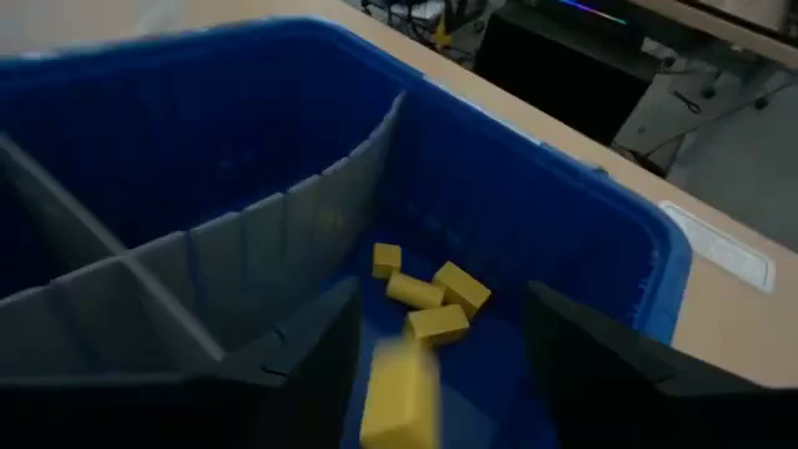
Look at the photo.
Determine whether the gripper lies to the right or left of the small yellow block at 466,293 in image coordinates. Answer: left
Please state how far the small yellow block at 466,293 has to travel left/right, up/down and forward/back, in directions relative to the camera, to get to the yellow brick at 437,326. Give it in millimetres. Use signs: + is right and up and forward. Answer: -34, -25, -34
